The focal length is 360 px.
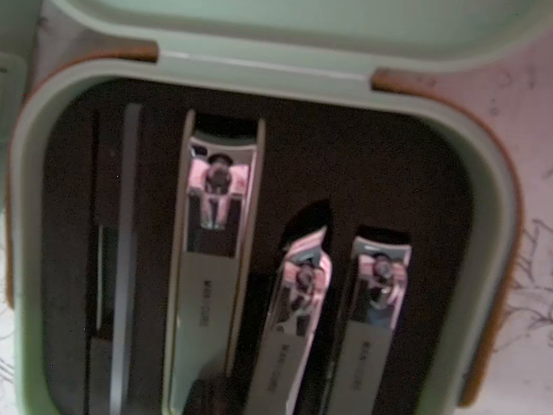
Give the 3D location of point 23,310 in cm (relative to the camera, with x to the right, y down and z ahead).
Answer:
(-6.5, 2.5, 8.1)

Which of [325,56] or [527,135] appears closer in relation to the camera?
[325,56]

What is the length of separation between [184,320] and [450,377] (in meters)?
0.062

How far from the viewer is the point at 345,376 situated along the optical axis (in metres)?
0.093

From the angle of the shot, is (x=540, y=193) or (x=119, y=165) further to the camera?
(x=540, y=193)

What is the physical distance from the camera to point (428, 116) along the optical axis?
75mm

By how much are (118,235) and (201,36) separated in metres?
0.047

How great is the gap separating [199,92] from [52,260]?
0.055m

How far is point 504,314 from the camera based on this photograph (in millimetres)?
106

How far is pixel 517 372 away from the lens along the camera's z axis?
0.111 metres

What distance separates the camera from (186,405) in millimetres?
82

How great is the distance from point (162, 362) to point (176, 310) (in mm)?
16

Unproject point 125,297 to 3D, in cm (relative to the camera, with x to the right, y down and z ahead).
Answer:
(-3.9, 2.2, 8.6)

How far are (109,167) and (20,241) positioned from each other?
28mm

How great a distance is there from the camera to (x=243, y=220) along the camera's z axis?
0.262 feet

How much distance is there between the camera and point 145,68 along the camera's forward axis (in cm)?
6.9

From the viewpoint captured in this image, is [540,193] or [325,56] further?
[540,193]

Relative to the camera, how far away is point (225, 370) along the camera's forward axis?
0.090 meters

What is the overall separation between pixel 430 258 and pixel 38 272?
94mm

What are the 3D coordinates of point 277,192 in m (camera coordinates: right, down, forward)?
(-0.001, -0.003, 0.082)

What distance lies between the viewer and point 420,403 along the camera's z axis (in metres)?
0.095
